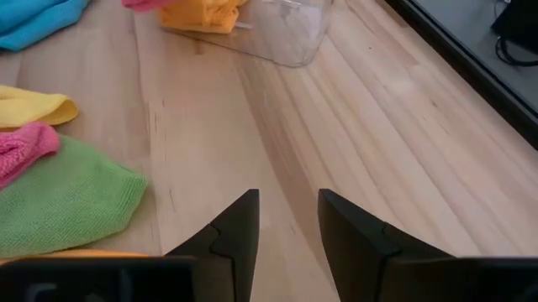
Up or down from the gripper's aim in the wrist cam: how far to the green microfiber cloth near (70,201)? (in cm) Just the number. Positive means down. 5.4
side-to-side offset of the pink towel near (30,143) from fingertips
(in cm) Just the number. Positive means left. 19.9
What side-to-side motion aligns the claw with the green microfiber cloth near (70,201)? (in cm) Just the number. Use signs: + is left. 16.5
What forward advance puts the fingertips level with the green microfiber cloth near (70,201)? (in cm) Just the number. 8.7
Depth reading at the pink towel near (30,143)? (in cm) Just the number. 21.4
